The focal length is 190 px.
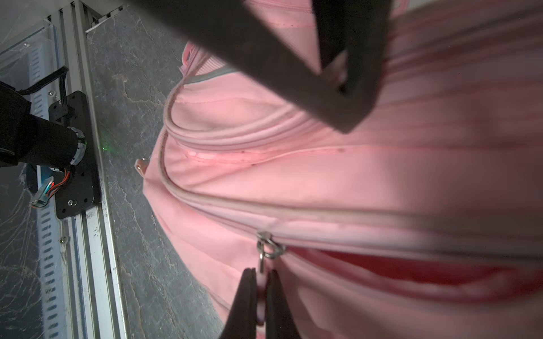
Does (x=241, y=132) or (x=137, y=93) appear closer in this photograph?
(x=241, y=132)

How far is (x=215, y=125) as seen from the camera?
12.3cm

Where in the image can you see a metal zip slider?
(269, 246)

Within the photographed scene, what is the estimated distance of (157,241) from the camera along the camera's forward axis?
26.5 cm

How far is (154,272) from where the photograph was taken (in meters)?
0.257

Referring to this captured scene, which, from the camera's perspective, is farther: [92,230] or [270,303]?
[92,230]

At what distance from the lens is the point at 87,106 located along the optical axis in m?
0.336

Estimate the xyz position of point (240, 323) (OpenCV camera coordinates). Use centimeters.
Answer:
(-0.6, 4.7, 6.2)

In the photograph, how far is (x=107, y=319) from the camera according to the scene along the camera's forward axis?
0.257 metres

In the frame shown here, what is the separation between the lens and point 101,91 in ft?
1.116

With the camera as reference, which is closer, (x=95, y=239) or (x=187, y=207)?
(x=187, y=207)

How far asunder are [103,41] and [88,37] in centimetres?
4.1

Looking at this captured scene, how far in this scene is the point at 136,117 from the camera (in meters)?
0.314

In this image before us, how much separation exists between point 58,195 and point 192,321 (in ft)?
0.925

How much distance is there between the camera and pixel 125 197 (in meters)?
0.288

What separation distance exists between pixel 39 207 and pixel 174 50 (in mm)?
322

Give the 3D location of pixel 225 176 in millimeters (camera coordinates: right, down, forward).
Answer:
(-19, 4, 104)

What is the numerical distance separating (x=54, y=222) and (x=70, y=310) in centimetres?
12.8
